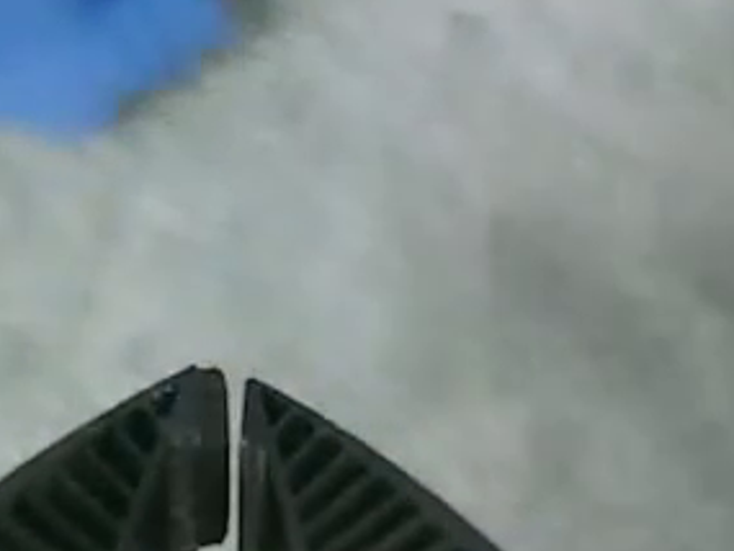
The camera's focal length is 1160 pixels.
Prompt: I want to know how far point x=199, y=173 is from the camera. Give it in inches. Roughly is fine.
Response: 8 in.

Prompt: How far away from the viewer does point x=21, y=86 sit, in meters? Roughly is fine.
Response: 0.20 m.

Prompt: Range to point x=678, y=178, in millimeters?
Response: 232 mm.

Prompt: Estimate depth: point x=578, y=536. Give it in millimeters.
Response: 242 mm.

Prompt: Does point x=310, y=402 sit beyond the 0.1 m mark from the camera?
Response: Yes.

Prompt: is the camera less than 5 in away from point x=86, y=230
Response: No.

